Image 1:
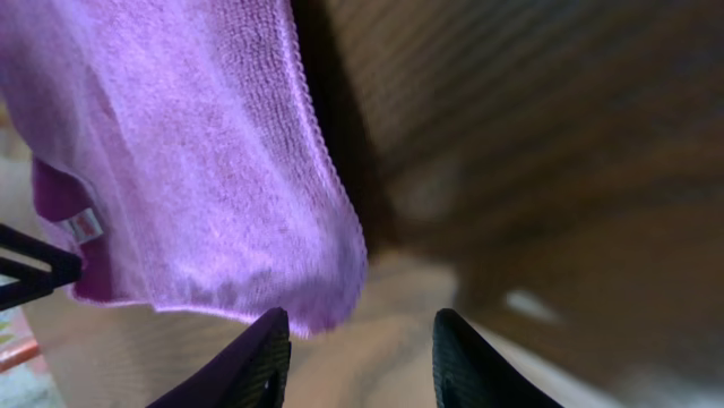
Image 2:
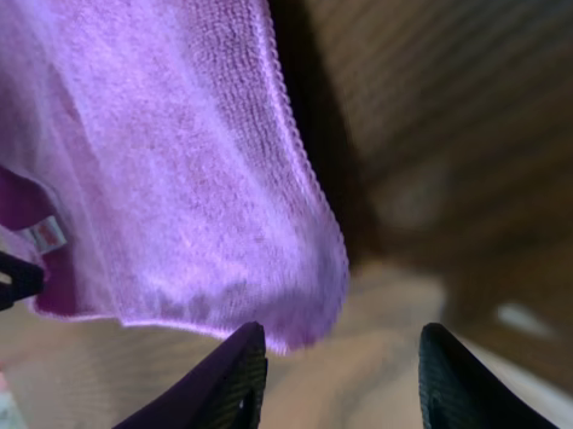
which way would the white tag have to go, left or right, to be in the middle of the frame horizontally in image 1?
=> right
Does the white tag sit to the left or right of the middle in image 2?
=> left
